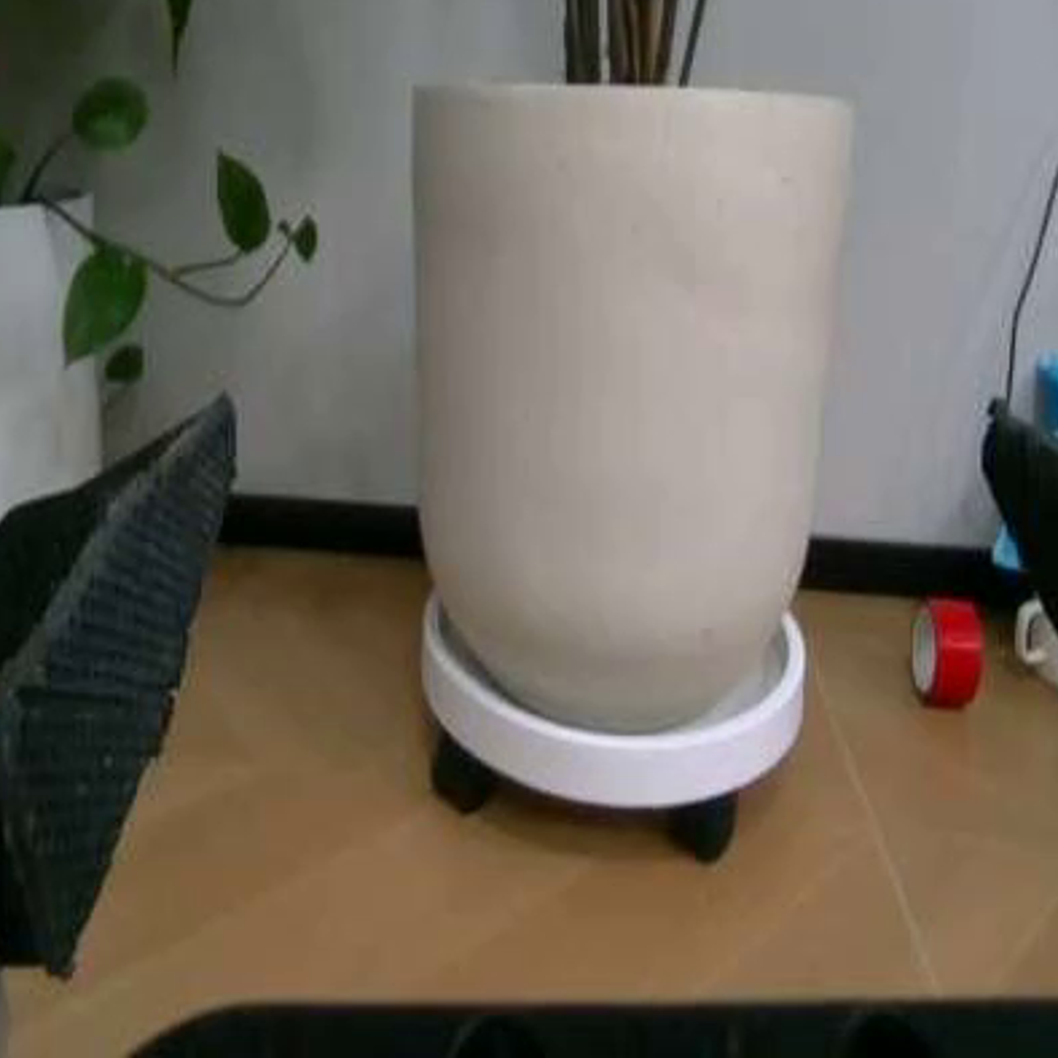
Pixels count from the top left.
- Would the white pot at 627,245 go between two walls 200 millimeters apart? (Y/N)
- N
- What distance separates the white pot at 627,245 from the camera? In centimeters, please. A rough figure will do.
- roughly 66 centimeters
